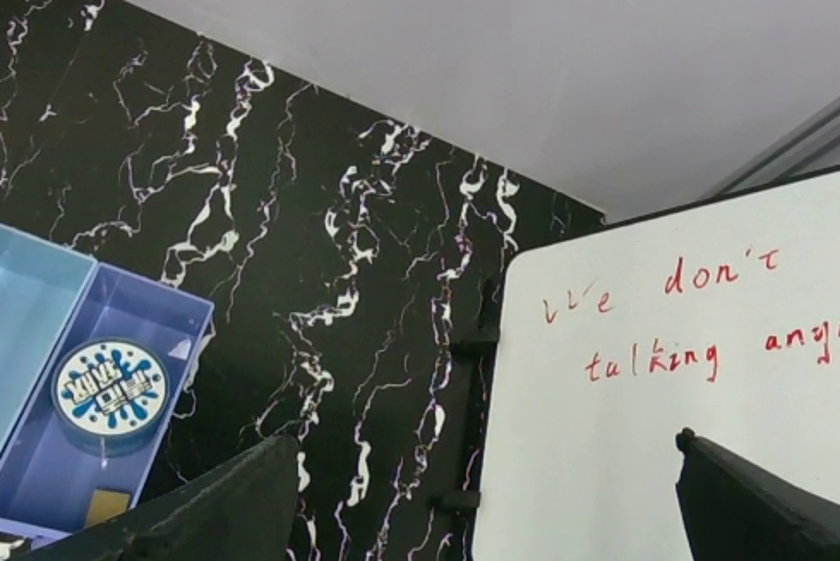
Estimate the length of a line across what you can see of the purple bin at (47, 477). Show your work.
Real span ≈ 8.1 cm
Opposite edges: (39, 384), (158, 445)
Span in the image = √((158 - 39)² + (445 - 384)²) = 134 px
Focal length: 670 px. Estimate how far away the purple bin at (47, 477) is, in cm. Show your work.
Depth = focal length × real span / span in the image = 670 × 8.1 / 134 = 40.5 cm
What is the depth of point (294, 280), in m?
0.557
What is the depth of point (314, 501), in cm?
51.2
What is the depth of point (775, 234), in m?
0.486
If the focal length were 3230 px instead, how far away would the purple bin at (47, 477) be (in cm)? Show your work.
Depth = focal length × real span / span in the image = 3230 × 8.1 / 134 = 195.2 cm
